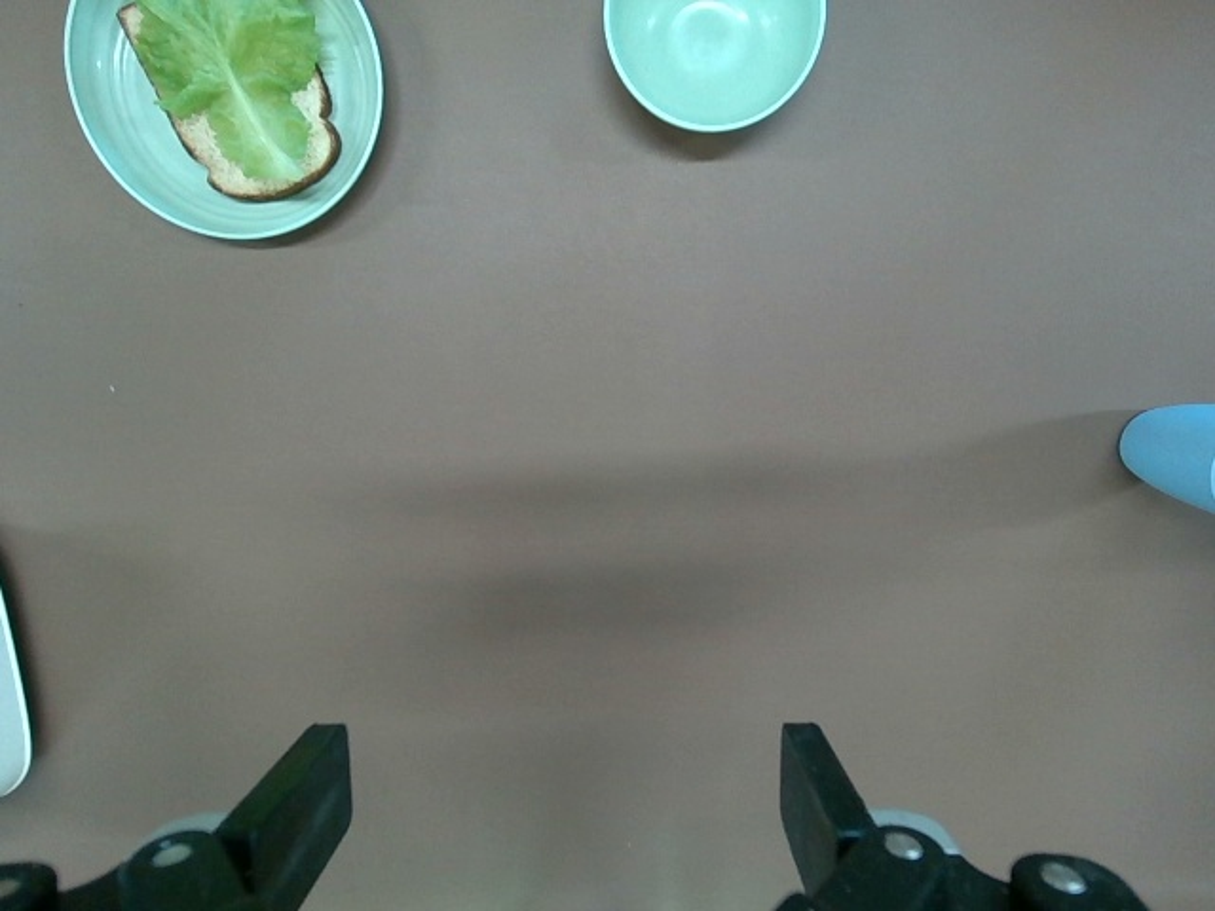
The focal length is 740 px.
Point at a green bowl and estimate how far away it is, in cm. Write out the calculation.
Position in the image: (707, 65)
Edge pixels: (616, 66), (811, 66)
Size in pixels = 811 − 616 = 195 px
Actual size ≈ 12.2 cm
Distance = focal length × actual size ÷ size in pixels = 740 × 12.2 ÷ 195 = 46.3 cm
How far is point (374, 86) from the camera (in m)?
0.479
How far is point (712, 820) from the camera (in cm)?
61.2
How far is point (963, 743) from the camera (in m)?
0.604
